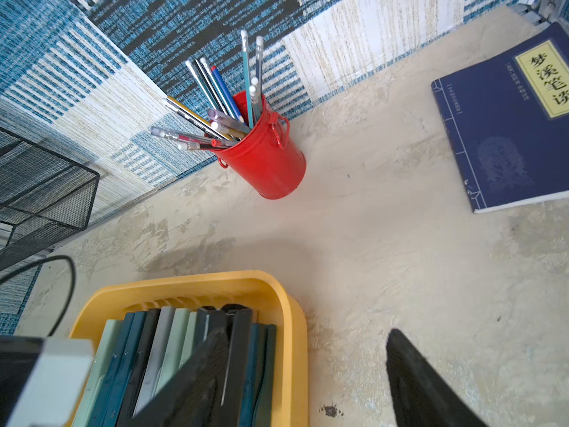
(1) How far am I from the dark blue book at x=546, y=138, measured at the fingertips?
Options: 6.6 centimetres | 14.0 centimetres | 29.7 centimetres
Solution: 29.7 centimetres
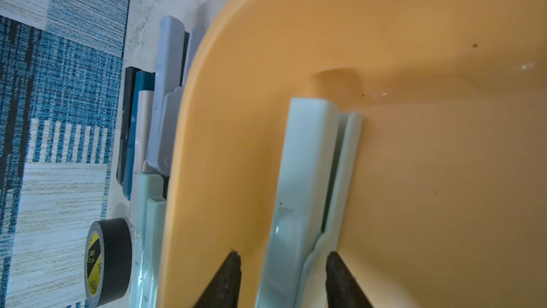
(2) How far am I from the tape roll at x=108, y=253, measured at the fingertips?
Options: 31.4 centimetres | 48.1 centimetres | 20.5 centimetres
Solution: 31.4 centimetres
